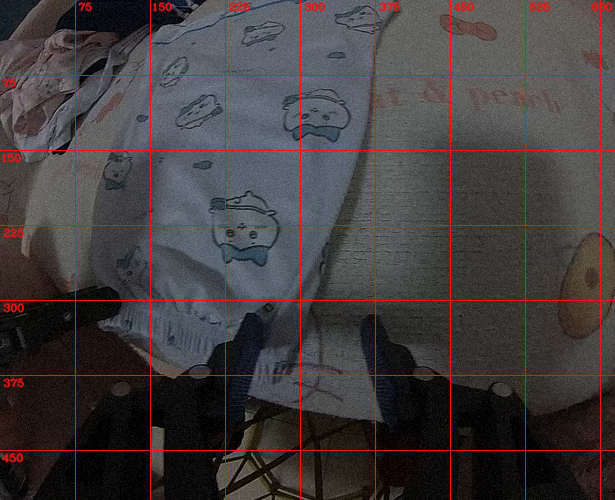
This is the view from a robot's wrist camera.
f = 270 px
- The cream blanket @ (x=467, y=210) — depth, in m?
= 0.161
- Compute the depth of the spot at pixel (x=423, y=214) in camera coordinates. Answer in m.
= 0.167
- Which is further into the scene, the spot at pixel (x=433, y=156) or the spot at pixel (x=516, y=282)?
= spot at pixel (x=433, y=156)
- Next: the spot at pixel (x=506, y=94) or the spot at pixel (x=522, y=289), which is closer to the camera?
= spot at pixel (x=522, y=289)
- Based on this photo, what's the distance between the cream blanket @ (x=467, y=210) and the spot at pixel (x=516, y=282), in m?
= 0.060
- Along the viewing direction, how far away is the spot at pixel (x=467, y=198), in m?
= 0.163
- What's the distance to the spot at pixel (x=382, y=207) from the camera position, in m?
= 0.173
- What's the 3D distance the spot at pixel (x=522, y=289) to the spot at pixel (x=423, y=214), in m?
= 0.087
